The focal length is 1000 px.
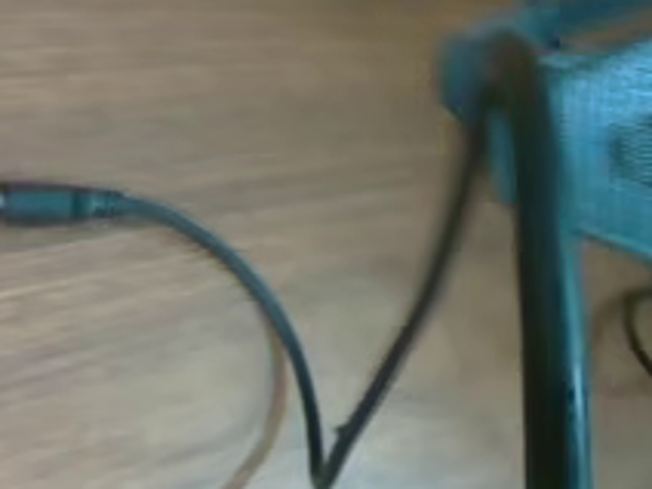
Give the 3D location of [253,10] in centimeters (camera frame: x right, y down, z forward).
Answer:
(-3.0, -10.8, 49.4)

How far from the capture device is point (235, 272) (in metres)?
0.422

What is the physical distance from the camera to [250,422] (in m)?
0.394

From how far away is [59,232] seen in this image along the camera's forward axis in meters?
0.388

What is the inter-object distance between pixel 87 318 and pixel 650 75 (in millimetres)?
288

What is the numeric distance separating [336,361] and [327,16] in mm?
187

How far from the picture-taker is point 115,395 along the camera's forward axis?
1.216ft

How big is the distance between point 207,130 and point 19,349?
0.130 m

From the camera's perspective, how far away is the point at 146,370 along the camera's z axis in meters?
0.380

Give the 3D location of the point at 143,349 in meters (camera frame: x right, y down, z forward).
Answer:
(-0.063, 0.038, 0.383)

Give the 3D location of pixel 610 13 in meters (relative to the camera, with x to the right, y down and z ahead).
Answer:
(0.068, -0.055, 0.234)

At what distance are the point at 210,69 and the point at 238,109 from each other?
0.020m

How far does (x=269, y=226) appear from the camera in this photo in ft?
1.447

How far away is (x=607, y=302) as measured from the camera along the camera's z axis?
54.8 centimetres

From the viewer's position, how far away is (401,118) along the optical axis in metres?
0.518

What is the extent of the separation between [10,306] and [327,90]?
192 mm

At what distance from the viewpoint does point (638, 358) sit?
54.4 cm

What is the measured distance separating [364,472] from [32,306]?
139 mm
